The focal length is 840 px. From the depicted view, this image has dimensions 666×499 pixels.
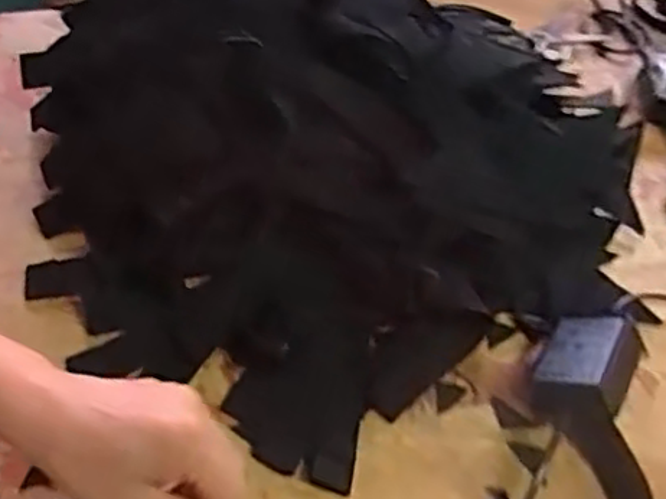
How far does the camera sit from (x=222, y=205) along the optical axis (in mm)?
515

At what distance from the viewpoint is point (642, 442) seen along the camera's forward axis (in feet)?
1.879

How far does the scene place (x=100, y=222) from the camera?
55.0cm

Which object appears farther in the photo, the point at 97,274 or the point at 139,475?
the point at 97,274

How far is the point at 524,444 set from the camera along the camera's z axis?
553 mm

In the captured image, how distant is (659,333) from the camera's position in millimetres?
637

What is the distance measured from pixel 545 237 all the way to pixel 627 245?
4.64 inches

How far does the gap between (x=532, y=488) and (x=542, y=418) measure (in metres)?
0.048

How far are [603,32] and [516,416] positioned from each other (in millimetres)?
434

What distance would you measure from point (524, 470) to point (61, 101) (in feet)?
1.279

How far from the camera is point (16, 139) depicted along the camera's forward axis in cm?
59.5

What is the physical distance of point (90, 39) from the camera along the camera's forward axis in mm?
572

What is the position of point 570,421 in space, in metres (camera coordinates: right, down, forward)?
(0.138, 0.101, 0.557)

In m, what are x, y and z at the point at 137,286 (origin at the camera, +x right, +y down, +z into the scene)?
(-0.127, 0.024, 0.537)

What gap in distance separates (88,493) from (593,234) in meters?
0.371

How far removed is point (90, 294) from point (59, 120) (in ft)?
0.475

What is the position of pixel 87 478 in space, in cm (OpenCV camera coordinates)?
(-11.1, 10.3, 37.9)

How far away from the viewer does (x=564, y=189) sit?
1.899ft

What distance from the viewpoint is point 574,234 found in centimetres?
58.6
